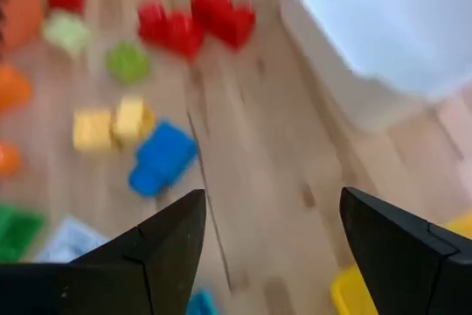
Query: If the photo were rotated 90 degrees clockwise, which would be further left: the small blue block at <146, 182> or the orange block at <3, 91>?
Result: The small blue block
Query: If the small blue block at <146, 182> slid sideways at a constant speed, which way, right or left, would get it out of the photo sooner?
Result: Left
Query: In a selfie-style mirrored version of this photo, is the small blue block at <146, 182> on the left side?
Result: No
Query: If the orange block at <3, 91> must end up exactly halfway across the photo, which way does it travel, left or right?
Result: Right
